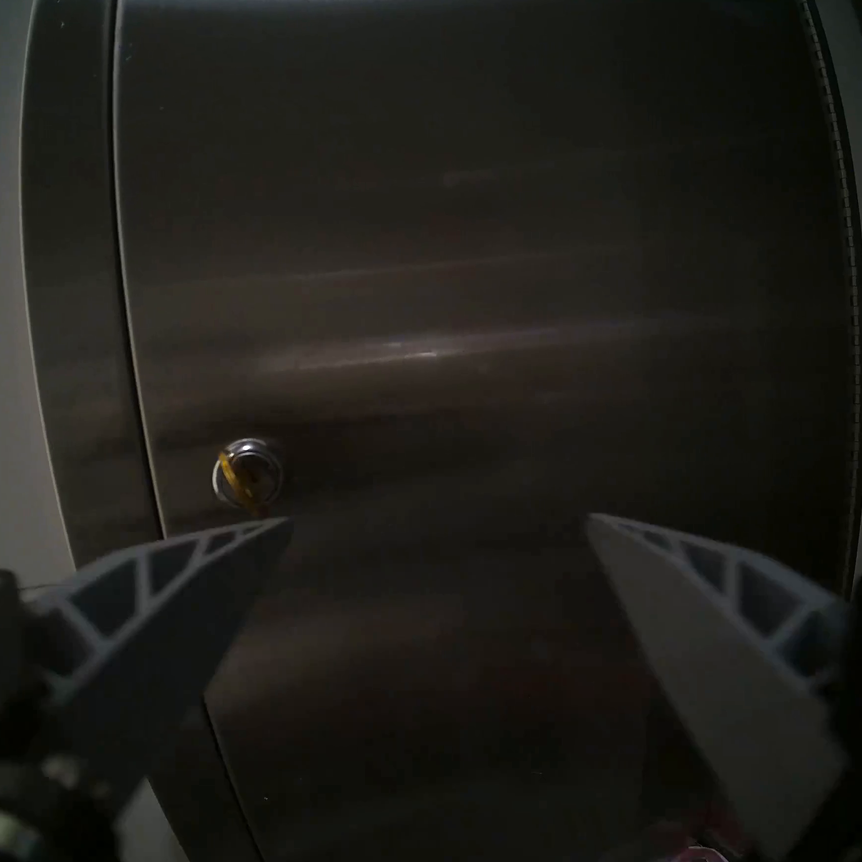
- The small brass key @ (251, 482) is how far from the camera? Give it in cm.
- 13.5 centimetres
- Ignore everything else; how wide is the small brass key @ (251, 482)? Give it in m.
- 0.020 metres
